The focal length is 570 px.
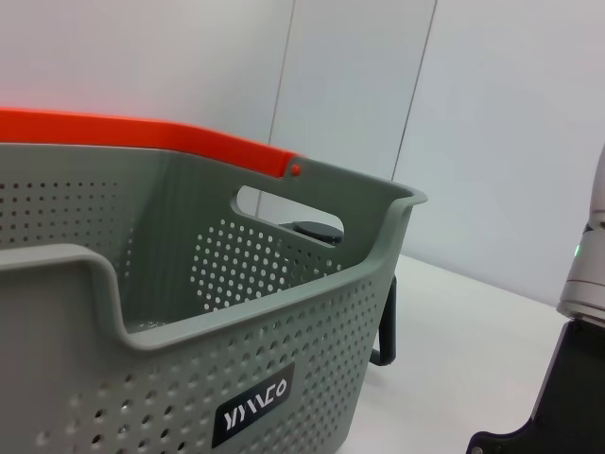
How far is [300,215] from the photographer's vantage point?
0.765 m

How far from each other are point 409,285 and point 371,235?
1.355 feet

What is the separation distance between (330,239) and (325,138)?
11.01 inches

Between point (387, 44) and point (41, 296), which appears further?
point (387, 44)

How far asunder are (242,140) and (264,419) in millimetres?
269

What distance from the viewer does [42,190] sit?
16.79 inches

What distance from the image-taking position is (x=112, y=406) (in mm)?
199

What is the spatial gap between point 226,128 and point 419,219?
482 millimetres

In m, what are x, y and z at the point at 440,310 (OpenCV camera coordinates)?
(0.185, 0.103, 0.744)

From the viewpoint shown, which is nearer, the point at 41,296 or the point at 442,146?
the point at 41,296

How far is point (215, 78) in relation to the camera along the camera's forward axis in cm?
55.4

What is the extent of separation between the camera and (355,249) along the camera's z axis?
0.438 metres

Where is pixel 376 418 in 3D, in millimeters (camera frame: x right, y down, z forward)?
(65, 152, 470)

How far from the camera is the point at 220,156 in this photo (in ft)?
1.636

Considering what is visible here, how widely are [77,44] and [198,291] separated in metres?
0.228

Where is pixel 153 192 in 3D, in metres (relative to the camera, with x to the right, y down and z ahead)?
(-0.124, -0.034, 0.504)

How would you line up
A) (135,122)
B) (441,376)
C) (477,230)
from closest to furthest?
(135,122), (441,376), (477,230)

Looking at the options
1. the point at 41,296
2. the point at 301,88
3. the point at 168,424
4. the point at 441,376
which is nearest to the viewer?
the point at 41,296

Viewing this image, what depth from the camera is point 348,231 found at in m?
0.441

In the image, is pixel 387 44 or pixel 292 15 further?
pixel 387 44

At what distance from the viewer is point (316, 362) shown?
31.5 cm

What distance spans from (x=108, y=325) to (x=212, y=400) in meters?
0.079

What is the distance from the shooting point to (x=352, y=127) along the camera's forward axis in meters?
0.805
